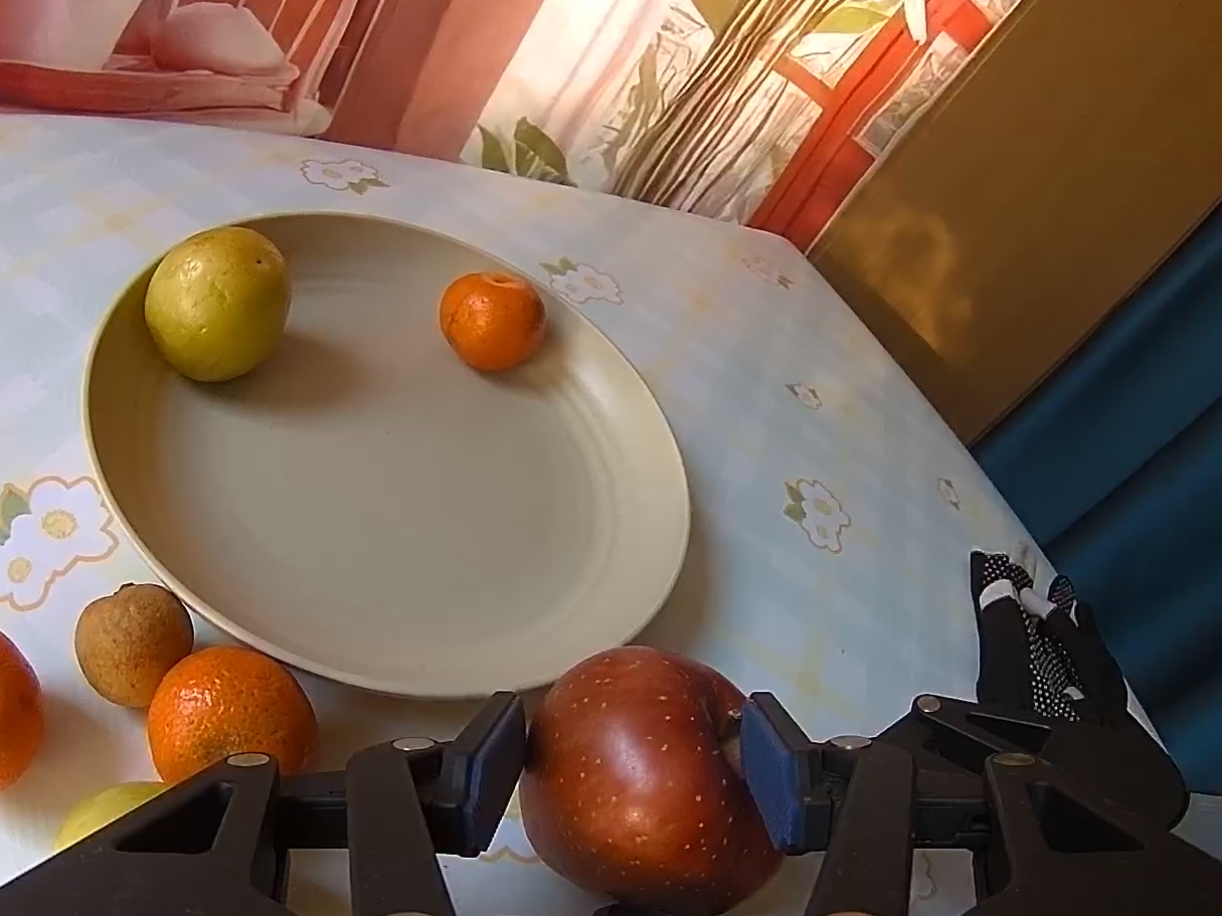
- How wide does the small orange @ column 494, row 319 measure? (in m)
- 0.039 meters.
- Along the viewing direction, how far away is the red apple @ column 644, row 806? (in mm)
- 131 millimeters.
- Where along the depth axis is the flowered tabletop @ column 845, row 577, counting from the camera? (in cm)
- 32.3 centimeters.
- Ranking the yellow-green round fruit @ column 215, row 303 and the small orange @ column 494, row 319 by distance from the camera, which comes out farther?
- The small orange.
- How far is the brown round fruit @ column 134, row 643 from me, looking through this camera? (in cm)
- 13.4 centimeters.
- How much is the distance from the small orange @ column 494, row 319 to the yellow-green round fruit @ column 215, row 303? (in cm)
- 10.3 centimeters.
